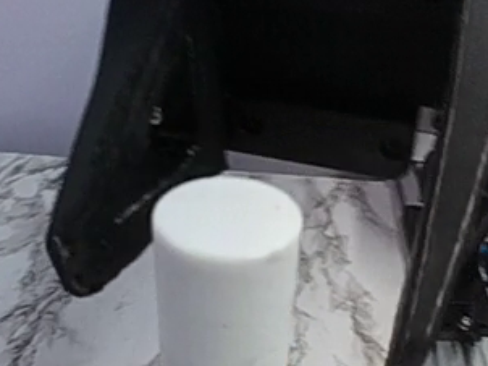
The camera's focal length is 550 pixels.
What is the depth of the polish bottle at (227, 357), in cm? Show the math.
True span ~ 1.4 cm
Endpoints: (160, 356), (286, 358)
Span in pixels = sqrt((286 - 160)**2 + (358 - 356)**2) = 126 px
Depth = focal length * true span / span in pixels = 550 * 1.4 / 126 = 6.1 cm
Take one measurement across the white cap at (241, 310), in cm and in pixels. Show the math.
True span ~ 1.4 cm
Endpoints: (159, 310), (291, 310)
Span in pixels = 291 - 159 = 132 px
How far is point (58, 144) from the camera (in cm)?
77.4
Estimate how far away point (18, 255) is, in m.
0.533
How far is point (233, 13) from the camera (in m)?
0.136
